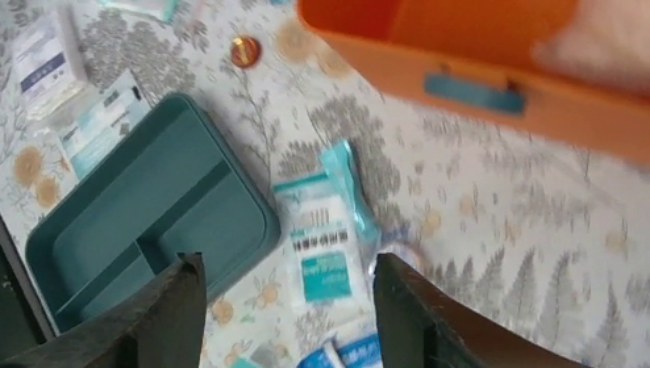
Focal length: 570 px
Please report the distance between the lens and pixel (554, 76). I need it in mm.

Approx. 351 mm.

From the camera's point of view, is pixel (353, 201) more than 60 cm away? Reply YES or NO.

NO.

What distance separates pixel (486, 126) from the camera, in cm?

Approx. 38.5 cm.

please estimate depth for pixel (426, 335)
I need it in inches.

Approx. 3.6 in.

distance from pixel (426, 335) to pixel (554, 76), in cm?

Approx. 30.0 cm.

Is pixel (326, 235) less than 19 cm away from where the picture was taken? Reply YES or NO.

NO.

